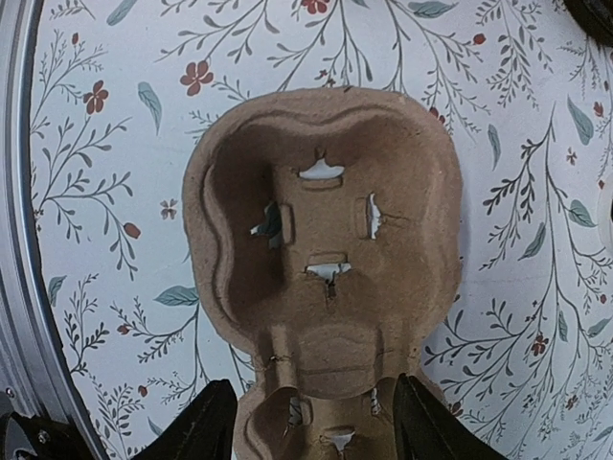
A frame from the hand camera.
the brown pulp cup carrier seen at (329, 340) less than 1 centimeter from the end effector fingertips Nope.
